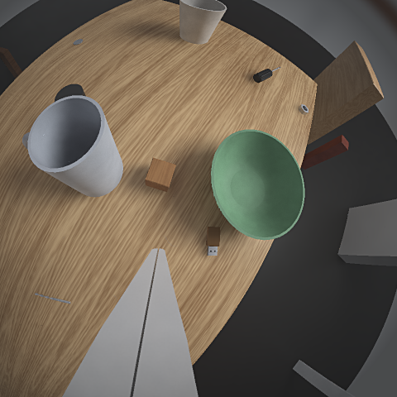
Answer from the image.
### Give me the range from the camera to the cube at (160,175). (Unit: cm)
20 cm

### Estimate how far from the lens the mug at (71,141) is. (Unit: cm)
17 cm

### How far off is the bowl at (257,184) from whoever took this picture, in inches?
10 in

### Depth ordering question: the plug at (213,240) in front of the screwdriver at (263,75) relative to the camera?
Yes

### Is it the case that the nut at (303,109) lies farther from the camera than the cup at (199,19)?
Yes

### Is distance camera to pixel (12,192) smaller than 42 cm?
Yes

